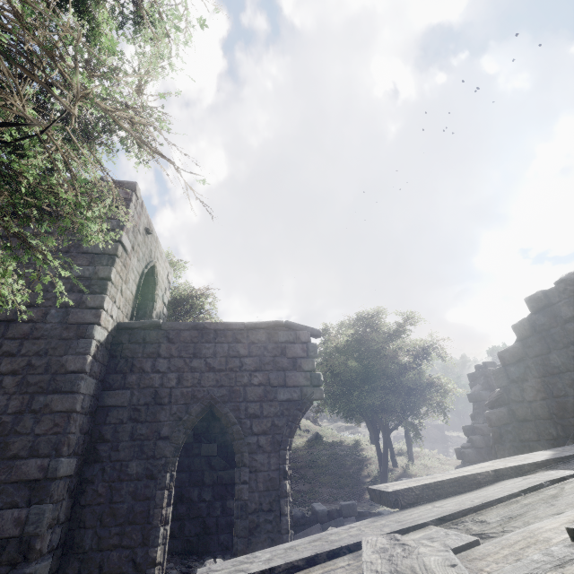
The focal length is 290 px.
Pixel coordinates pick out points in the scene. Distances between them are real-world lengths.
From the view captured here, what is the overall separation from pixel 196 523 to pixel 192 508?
1.40ft

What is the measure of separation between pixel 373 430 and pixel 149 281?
1493cm

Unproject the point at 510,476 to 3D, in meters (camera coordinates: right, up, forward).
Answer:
(2.19, -1.85, 2.80)

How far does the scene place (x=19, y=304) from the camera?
23.6ft

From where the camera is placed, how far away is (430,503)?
8.07 ft

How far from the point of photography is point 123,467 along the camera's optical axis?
22.6 feet

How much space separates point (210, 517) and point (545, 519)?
33.0 ft

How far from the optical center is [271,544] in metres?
6.62

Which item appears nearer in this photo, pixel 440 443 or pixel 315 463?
pixel 315 463

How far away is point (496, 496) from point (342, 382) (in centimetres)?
1498

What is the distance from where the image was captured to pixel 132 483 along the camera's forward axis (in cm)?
677

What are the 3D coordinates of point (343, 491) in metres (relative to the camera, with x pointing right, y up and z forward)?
(3.23, -11.74, 16.52)

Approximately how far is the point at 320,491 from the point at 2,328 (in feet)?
56.0

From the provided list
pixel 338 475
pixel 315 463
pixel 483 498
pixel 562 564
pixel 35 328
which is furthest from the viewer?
pixel 315 463

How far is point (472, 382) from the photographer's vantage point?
519 inches

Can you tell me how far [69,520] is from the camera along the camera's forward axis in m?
6.28

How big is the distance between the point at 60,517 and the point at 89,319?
13.6 ft

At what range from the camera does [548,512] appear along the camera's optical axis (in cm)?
187

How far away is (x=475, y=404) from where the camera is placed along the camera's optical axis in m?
12.4

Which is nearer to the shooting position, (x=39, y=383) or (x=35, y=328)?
(x=39, y=383)

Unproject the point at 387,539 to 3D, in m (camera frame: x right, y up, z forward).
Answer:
(0.63, -1.60, 1.81)

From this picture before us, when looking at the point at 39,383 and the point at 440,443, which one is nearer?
the point at 39,383

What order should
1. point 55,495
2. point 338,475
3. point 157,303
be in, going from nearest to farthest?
point 55,495, point 157,303, point 338,475
